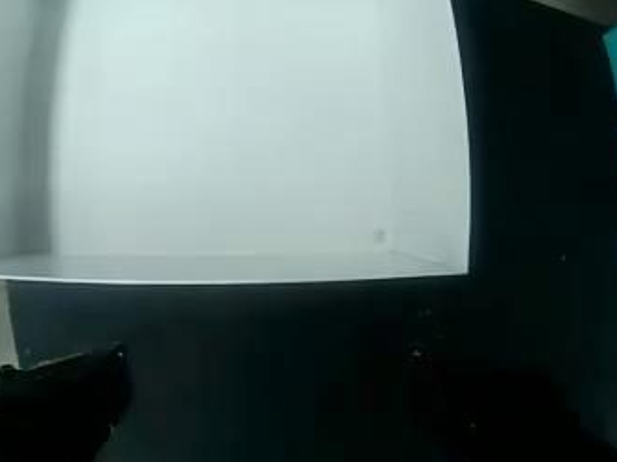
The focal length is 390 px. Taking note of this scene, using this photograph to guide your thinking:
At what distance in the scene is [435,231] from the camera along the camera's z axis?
0.262 meters

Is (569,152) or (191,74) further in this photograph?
(569,152)

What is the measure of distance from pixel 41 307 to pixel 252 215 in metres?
0.236

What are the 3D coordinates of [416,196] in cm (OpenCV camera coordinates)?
(8.4, -2.6, 29.4)

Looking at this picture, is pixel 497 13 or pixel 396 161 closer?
pixel 396 161

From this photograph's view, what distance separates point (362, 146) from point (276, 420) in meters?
0.275

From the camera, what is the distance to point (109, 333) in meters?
0.329

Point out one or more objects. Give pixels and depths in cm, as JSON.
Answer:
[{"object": "white open box", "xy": [200, 76], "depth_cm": 32.7}]

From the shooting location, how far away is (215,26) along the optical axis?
1.070 ft

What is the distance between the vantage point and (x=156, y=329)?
335 millimetres

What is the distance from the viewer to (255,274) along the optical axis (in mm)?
234

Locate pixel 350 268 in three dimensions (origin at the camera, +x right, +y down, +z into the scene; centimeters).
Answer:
(2.8, 2.5, 25.6)

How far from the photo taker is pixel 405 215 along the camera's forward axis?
317 millimetres

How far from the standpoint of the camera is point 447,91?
228 millimetres

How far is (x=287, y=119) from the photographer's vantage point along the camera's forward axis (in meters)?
0.339

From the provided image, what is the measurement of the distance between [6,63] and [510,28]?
544 mm

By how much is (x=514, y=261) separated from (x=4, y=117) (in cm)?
53.7
